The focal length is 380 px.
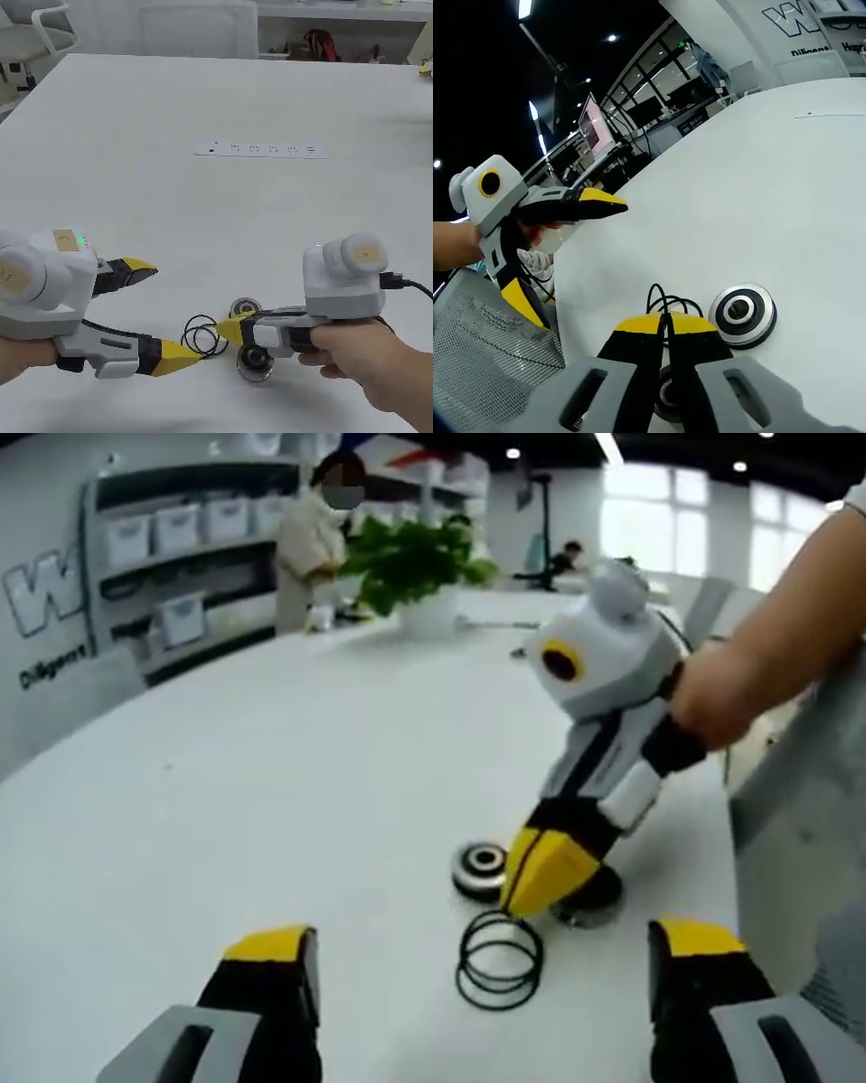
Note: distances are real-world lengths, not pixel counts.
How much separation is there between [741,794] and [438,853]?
0.276 metres

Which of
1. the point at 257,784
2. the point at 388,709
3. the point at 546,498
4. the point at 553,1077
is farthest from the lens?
the point at 546,498

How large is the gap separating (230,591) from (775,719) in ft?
13.751

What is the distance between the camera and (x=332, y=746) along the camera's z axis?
16.48 inches

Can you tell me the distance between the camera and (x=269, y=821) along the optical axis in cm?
30.6

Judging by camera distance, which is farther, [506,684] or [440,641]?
[440,641]

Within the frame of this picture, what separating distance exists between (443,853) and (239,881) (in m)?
0.153

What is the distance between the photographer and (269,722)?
503 millimetres

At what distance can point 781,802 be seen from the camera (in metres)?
0.214

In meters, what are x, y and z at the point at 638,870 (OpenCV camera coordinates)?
(0.136, 0.076, 0.221)

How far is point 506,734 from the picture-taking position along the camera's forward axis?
0.412 metres

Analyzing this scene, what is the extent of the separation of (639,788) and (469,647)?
65.3 centimetres

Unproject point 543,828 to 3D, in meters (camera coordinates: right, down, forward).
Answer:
(0.061, 0.039, 0.201)

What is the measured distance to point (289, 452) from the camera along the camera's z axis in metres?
1.899

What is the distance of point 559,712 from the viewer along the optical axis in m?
0.449

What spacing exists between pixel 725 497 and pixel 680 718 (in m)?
5.333

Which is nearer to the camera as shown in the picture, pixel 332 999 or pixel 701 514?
pixel 332 999

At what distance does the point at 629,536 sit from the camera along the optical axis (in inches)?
145.21

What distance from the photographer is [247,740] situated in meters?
0.454

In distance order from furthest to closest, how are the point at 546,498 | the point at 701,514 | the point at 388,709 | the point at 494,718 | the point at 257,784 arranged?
the point at 701,514 → the point at 546,498 → the point at 388,709 → the point at 494,718 → the point at 257,784

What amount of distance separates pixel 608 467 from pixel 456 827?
537.8 cm

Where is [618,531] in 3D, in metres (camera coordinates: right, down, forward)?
(2.235, -2.878, 3.716)

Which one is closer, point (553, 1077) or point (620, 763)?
point (553, 1077)
